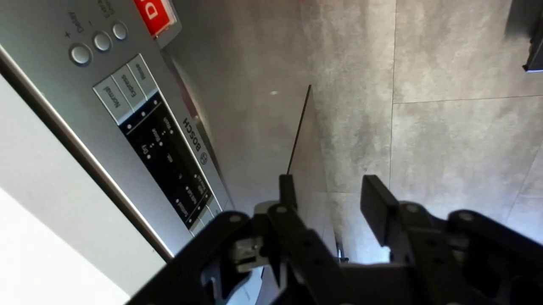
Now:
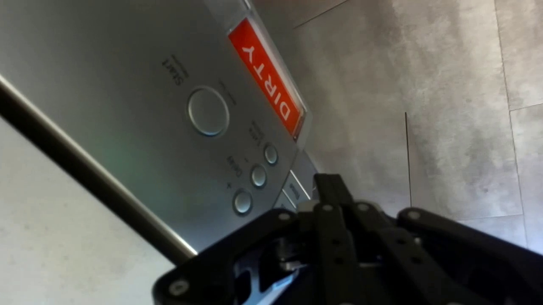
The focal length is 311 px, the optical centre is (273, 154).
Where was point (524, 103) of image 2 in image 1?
[404, 100]
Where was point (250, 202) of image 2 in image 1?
[89, 57]
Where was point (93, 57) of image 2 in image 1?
out of view
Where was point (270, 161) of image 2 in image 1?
[117, 36]
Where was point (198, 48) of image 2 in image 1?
out of view
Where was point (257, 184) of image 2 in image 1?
[99, 47]
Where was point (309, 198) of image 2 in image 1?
[156, 85]
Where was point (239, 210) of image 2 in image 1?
[76, 60]
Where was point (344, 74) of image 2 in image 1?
[265, 37]
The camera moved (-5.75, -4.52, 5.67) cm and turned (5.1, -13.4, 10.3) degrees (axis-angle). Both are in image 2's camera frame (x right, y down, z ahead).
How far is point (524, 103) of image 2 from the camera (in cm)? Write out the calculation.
Same point in image 1: (404, 100)
Lens distortion: small
Corrected for the turn = (404, 100) rotated by (-5.1, 13.4, -10.3) degrees = (486, 91)
Shift in x = 486 - 524 = -38 px
Pixels from centre = 486 - 273 = 213 px
Depth = (focal length * move right - pixels from centre * move ahead) / shift = (311 * (-5.75) - 213 * 5.67) / (-38) = (-1788.25 - 1207.71) / (-38) = -2995.96 / (-38) = 78.8 cm
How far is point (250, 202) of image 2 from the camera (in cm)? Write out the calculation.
Same point in image 1: (89, 57)
Lens distortion: small
Corrected for the turn = (89, 57) rotated by (-5.1, 13.4, -10.3) degrees = (169, 119)
Shift in y = 119 - 202 = -83 px
Pixels from centre = 119 - 154 = -35 px
Depth = (focal length * move down - pixels from centre * move ahead) / shift = (311 * (-4.52) - (-35) * 5.67) / (-83) = (-1405.72 - (-198.45)) / (-83) = -1207.27 / (-83) = 14.5 cm
